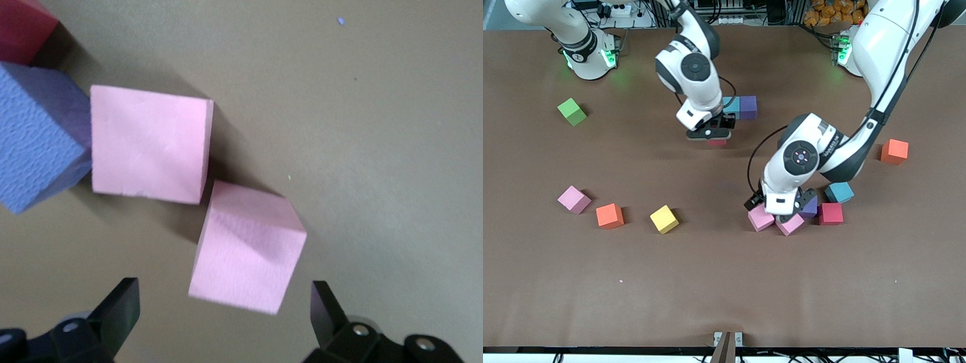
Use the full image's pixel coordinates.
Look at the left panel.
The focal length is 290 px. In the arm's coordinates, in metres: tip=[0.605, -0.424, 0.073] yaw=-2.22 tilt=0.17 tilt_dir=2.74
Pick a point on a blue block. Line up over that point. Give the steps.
Blue block: pixel (38, 136)
Going straight down, the gripper lands at: (225, 280)
Error right in the picture ≈ -0.098 m
Error up in the picture ≈ 0.090 m
Picture right, in the arm's axes = (cos(yaw), sin(yaw)) = (cos(-2.22), sin(-2.22)) = (-0.605, -0.797)
Picture up, in the arm's axes = (-sin(yaw), cos(yaw)) = (0.797, -0.605)
Move = error right × picture right + error up × picture up = -0.098 × (-0.605, -0.797) + 0.090 × (0.797, -0.605) = (0.131, 0.024) m
Target = tip + move = (0.605, -0.424) + (0.131, 0.024) = (0.736, -0.400) m
Length of the move = √(0.131² + 0.024²) = 0.133 m
Lined up before moving (within 0.02 m)? 0.133 ≥ 0.02, so no
